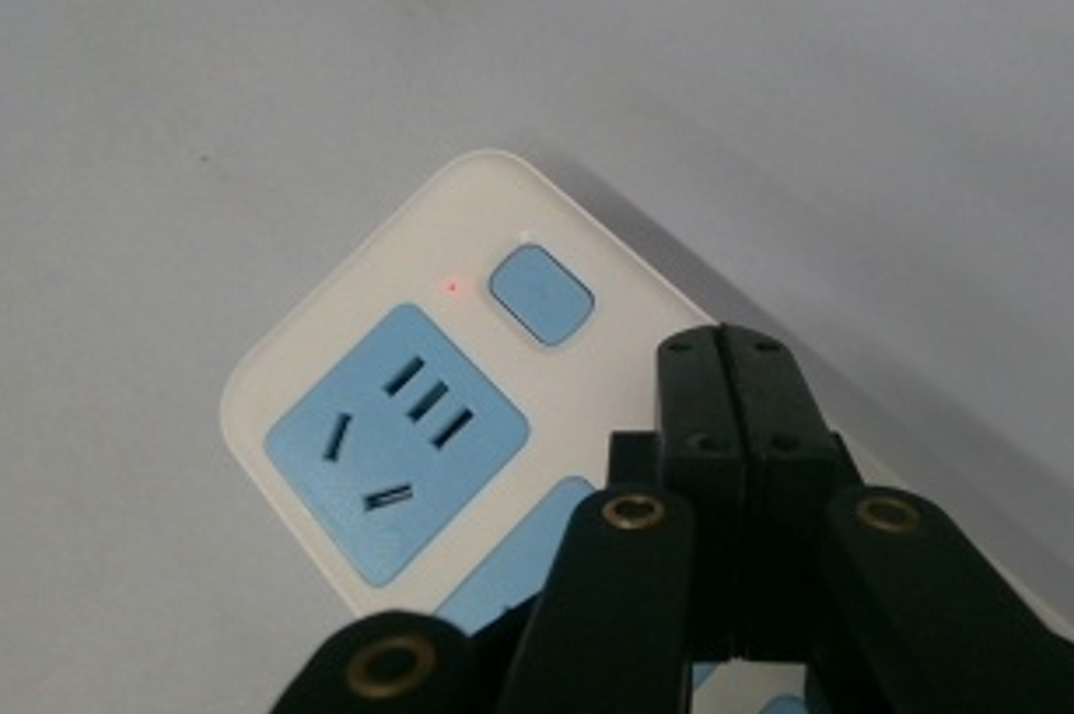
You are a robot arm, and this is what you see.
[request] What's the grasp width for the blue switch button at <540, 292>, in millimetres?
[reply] Around 11mm, I'd say.
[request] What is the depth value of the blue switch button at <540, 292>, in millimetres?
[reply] Estimated at 124mm.
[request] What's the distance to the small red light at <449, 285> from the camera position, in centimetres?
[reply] Roughly 12.7cm.
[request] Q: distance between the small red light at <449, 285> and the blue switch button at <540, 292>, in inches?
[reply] roughly 0.6in
